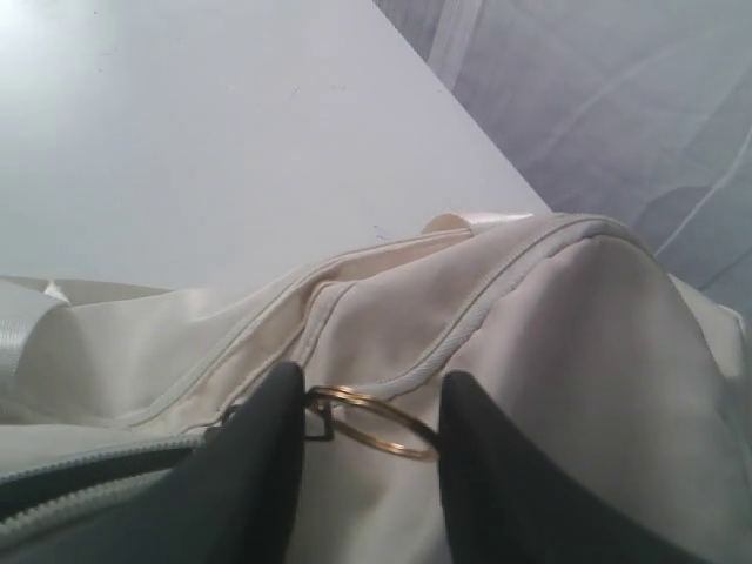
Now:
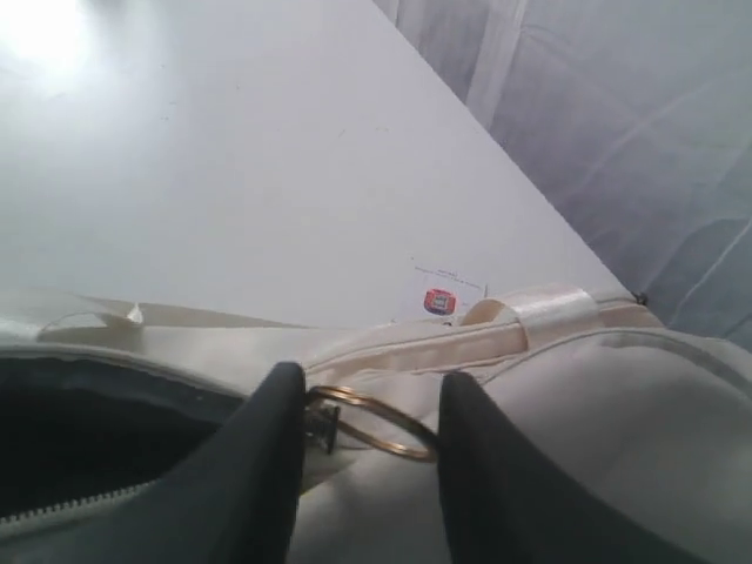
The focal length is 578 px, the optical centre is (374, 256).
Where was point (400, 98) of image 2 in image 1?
[359, 54]
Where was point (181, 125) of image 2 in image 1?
[120, 77]
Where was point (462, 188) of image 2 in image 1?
[425, 151]
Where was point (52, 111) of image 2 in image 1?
out of view
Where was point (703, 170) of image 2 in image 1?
[669, 135]
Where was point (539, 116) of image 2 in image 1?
[504, 77]
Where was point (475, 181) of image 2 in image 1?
[438, 144]
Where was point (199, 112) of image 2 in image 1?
[140, 63]
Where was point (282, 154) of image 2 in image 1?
[234, 112]
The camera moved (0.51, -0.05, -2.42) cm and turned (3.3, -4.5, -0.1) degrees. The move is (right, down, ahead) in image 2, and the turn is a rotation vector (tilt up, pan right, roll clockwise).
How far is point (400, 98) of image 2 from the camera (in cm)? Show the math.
In image 1: (359, 54)
Lens distortion: small
Corrected for the turn = (359, 54) rotated by (-3.3, 4.5, 0.1) degrees = (405, 90)
Parallax in y = 90 - 98 = -8 px, too small to triangulate
Depth ≈ 65.2 cm
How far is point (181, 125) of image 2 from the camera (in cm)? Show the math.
In image 1: (120, 77)
Lens distortion: small
Corrected for the turn = (120, 77) rotated by (-3.3, 4.5, 0.1) degrees = (176, 117)
Parallax in y = 117 - 125 = -8 px, too small to triangulate
Depth ≈ 57.6 cm
